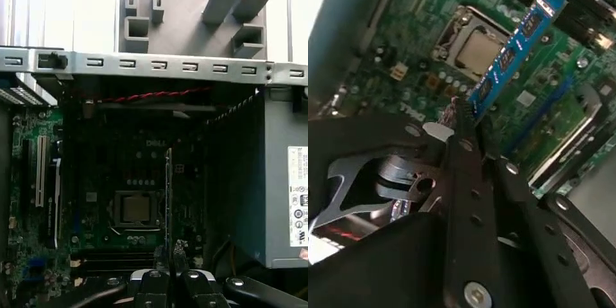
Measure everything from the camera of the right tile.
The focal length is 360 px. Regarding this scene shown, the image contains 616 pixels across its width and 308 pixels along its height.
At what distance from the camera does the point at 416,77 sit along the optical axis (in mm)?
323

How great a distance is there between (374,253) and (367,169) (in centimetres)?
4.2

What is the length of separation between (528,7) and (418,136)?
8.40 inches

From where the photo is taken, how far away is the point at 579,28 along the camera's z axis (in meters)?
0.287

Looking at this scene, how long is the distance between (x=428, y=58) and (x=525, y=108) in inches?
3.89

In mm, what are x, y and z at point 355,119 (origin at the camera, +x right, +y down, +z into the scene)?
(-32, -11, 106)

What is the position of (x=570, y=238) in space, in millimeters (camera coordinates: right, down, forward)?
(34, 27, 114)

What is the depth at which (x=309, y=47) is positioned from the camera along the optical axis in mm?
176

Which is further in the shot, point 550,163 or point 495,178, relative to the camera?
point 550,163

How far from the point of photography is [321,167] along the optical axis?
0.083 m

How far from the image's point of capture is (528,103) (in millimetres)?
330

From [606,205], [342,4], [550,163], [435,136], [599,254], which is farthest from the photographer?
[606,205]

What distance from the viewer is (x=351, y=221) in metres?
0.227

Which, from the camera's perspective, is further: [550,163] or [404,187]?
[550,163]

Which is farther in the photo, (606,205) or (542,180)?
(606,205)

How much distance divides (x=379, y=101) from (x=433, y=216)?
0.264 m

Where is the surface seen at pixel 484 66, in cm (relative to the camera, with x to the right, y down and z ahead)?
(1.9, -7.5, 30.9)

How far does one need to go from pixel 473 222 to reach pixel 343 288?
0.115 feet

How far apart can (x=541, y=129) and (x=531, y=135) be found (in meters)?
0.016

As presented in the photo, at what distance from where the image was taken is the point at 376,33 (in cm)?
30.4

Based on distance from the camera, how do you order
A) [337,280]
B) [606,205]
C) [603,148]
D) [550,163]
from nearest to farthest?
[337,280]
[550,163]
[606,205]
[603,148]

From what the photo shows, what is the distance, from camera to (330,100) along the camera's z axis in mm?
330

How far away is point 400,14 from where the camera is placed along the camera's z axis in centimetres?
29.4
